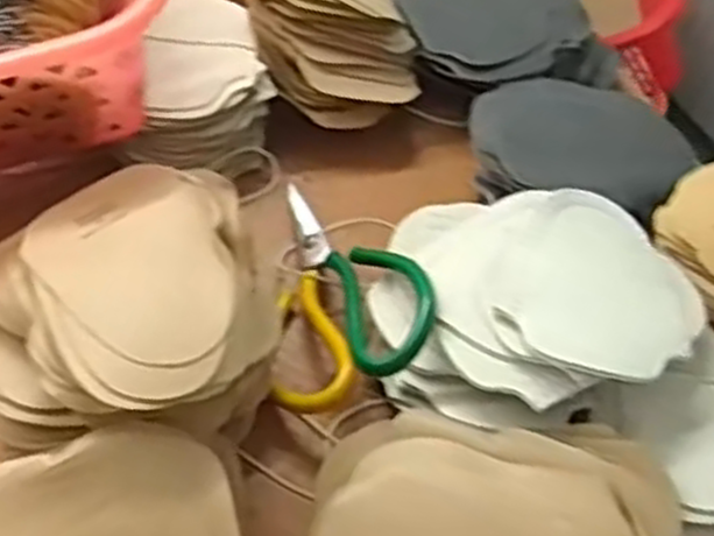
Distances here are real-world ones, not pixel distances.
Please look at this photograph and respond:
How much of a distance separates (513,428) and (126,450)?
0.641 ft

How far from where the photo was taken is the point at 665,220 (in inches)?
22.98

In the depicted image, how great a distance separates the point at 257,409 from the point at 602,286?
0.197 metres

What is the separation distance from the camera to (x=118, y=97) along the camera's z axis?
53.4 centimetres

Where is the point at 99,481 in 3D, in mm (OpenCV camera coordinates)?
(-121, 100, 427)

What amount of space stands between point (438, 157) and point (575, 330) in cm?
20.3

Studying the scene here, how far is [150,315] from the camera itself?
45.0 centimetres

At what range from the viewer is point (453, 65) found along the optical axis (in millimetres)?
664

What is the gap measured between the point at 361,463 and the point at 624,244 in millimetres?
192

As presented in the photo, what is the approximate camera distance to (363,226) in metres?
0.614

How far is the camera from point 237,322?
1.480ft

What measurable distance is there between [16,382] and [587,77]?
0.457 meters

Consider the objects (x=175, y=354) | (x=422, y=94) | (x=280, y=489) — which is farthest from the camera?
(x=422, y=94)

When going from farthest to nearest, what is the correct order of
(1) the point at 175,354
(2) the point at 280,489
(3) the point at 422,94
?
1. (3) the point at 422,94
2. (2) the point at 280,489
3. (1) the point at 175,354

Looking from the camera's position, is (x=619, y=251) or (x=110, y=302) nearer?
(x=110, y=302)

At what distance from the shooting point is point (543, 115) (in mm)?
642

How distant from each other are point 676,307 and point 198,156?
1.002 ft

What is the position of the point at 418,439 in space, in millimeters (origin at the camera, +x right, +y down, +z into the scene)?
(29, 85, 474)

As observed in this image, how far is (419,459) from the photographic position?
0.467 meters

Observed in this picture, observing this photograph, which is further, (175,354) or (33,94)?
(33,94)

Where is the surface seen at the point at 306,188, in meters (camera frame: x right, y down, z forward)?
(-0.037, -0.057, 0.651)

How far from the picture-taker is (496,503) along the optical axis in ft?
1.464

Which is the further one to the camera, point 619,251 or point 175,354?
point 619,251
